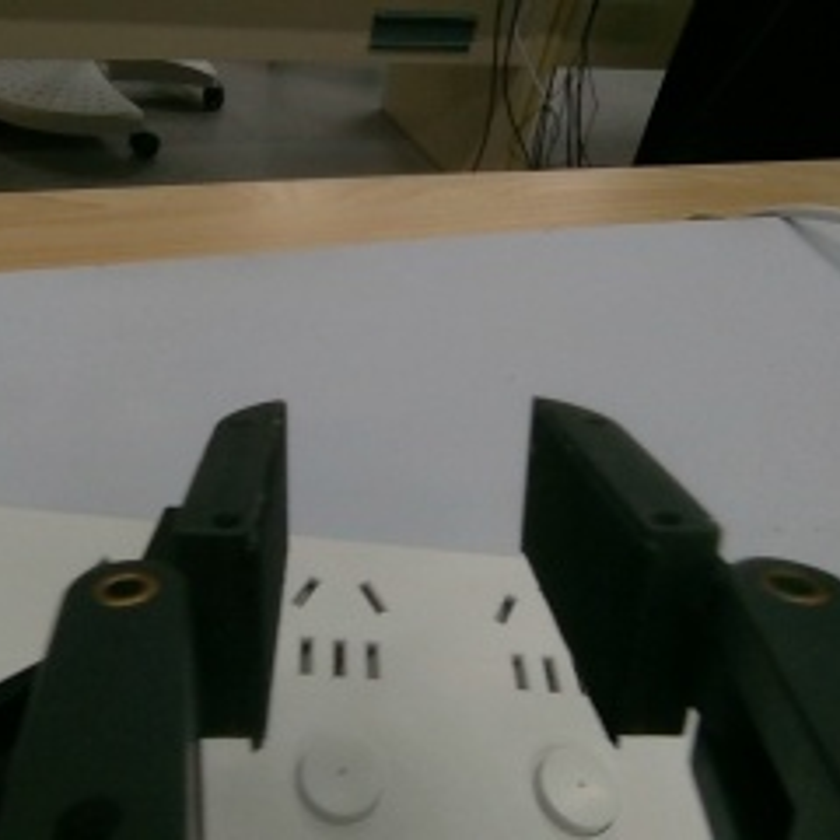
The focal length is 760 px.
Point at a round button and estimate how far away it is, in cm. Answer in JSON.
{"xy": [341, 785], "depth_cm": 12.5}
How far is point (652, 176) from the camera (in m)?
0.476
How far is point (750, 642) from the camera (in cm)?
6.4
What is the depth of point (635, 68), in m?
1.609
